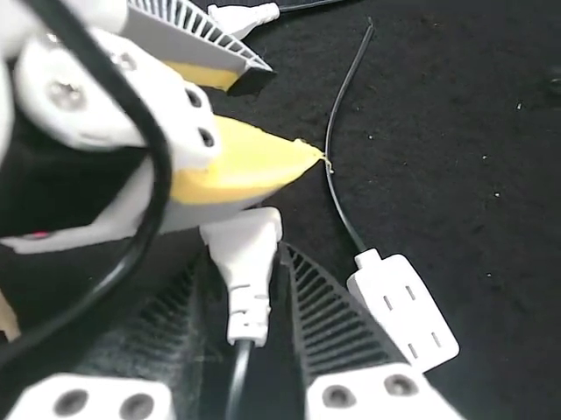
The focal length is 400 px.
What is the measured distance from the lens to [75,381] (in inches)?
2.92

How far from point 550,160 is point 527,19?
105mm

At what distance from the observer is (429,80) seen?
23.9cm

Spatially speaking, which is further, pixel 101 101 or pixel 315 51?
pixel 315 51

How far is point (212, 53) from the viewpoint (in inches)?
4.75

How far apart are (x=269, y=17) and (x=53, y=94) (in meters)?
0.193

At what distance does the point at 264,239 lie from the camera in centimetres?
12.3

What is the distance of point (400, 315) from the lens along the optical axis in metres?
0.173

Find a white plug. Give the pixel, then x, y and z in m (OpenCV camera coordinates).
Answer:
(250,289), at (-0.007, 0.025, 0.116)

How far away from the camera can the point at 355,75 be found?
235 mm

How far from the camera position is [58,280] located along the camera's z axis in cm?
18.3

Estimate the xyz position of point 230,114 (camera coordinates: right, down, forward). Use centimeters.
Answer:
(-2.5, -4.9, 21.8)

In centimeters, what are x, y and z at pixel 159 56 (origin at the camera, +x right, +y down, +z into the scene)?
(-3.3, -4.2, 11.4)

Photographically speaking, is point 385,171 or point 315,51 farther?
point 315,51

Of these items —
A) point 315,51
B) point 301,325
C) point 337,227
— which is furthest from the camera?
point 315,51

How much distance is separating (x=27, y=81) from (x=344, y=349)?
3.12 inches

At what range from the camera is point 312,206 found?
20.6cm

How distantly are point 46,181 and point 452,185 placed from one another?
0.656ft
